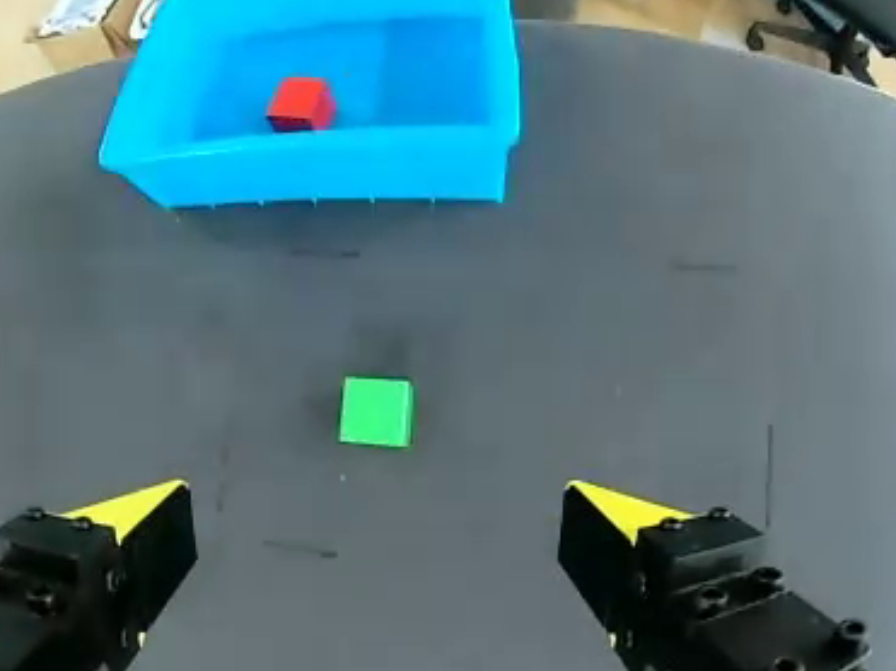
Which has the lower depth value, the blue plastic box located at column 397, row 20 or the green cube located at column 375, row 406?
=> The green cube, it seems.
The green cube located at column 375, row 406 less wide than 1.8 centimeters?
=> nope
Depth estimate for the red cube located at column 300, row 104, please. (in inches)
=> 10.8 inches, roughly.
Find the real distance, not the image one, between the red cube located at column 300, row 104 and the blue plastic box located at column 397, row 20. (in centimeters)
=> Around 11.0 centimeters, point to point.
